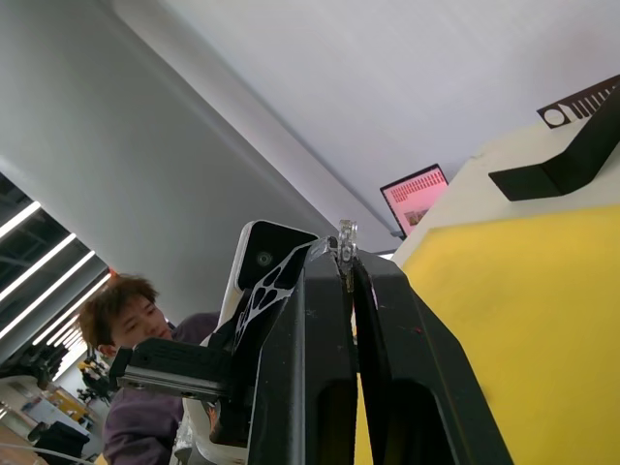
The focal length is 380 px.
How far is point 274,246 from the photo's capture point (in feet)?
0.646

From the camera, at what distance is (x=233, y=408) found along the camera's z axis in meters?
0.132

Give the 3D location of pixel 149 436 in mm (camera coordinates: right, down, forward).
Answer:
(-373, 474, 879)

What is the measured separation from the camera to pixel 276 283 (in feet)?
0.418

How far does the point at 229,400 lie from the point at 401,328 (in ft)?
0.295

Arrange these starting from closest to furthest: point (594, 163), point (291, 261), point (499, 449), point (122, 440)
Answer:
point (499, 449), point (291, 261), point (594, 163), point (122, 440)

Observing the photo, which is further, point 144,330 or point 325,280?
point 144,330

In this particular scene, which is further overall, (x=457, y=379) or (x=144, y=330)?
(x=144, y=330)

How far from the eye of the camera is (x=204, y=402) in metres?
0.149

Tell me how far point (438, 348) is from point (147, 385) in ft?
0.347

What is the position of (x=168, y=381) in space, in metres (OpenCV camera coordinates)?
(-0.048, 0.051, 0.129)

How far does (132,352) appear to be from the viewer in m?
0.132

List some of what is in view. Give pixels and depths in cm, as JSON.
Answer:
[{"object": "person", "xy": [126, 309], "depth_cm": 95.8}]

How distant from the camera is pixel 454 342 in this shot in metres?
0.066

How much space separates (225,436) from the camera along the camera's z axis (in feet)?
0.444

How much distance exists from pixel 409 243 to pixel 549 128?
0.327 m

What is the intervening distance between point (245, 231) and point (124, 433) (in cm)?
91.7

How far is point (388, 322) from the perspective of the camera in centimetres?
6.6
